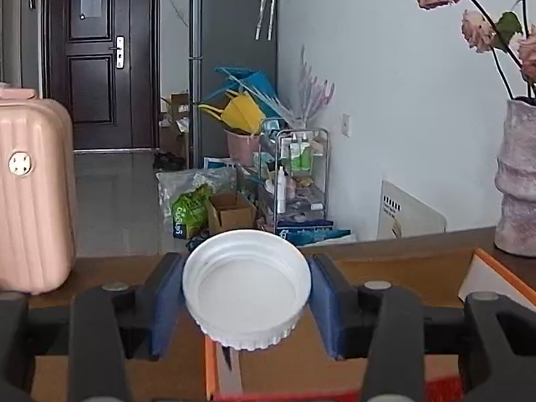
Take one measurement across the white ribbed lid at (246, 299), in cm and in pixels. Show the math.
True span ≈ 3.5 cm
Opposite edges: (246, 229), (246, 351)
Apparent span = 351 - 229 = 122 px
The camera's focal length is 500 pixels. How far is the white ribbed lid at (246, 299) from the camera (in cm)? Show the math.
Distance = focal length × true span / apparent span = 500 × 3.5 / 122 = 14.3 cm
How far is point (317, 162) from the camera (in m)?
2.208
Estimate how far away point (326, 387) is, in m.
0.407
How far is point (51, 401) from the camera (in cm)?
36.9
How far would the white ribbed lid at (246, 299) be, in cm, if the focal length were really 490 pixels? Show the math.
Distance = focal length × true span / apparent span = 490 × 3.5 / 122 = 14.1 cm
